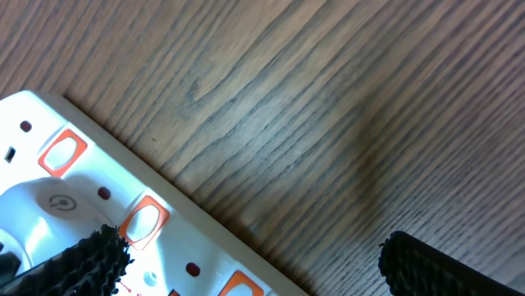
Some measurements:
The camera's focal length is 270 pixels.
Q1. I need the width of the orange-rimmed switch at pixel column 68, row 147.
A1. The orange-rimmed switch at pixel column 68, row 147: about 2.1 cm.

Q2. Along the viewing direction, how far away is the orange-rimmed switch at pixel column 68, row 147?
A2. The camera is 12.9 cm from the orange-rimmed switch at pixel column 68, row 147.

